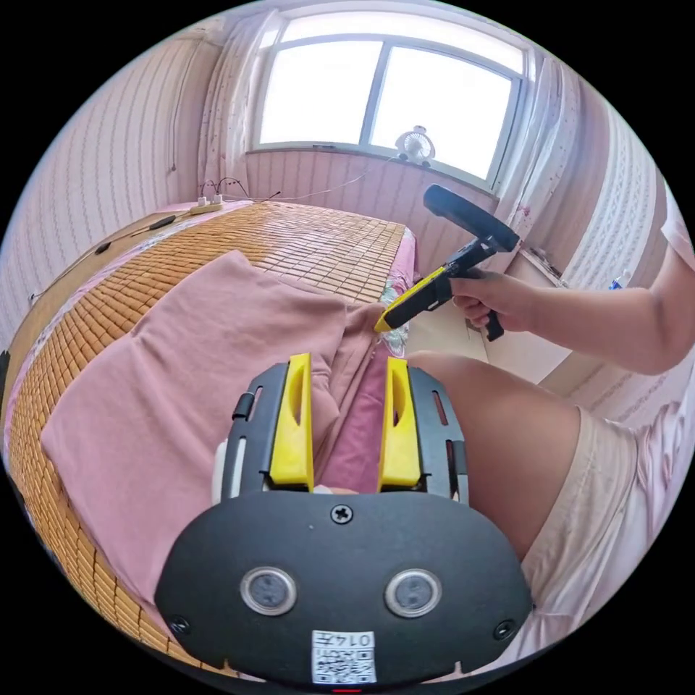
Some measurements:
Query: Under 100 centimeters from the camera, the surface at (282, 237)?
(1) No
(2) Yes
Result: (2) Yes
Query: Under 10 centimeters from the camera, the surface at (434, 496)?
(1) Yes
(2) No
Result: (1) Yes
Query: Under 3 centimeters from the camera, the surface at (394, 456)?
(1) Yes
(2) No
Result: (2) No
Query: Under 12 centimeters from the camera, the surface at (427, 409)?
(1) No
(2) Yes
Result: (2) Yes
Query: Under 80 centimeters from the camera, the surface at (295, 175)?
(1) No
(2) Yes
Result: (1) No
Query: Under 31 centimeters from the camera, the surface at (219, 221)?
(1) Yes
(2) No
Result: (2) No
